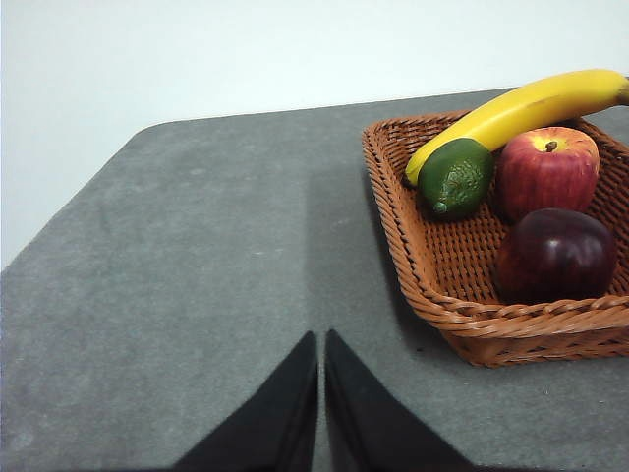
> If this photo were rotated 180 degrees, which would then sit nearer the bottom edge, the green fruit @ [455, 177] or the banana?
The banana.
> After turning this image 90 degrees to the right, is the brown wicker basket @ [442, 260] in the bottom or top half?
Bottom.
